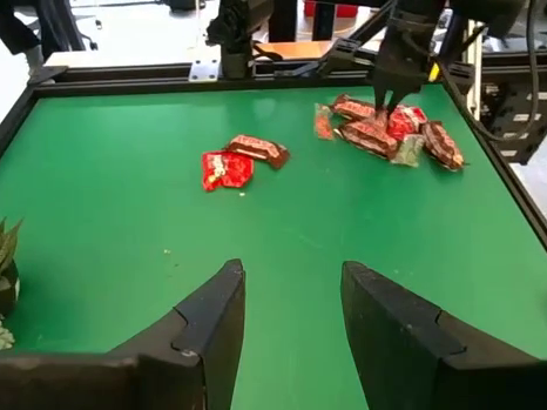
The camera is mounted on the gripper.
Which side edge of the image, left or right, would the brown Payday bar located at [362, 133] reach if pushed sideways along the longest route out?
A) left
B) right

A

To bring the brown Payday bar located at [362, 133] into the middle of the view after focusing on the red candy wrapper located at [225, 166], should I tell the operator to pan left or right?
A) right
B) left

A

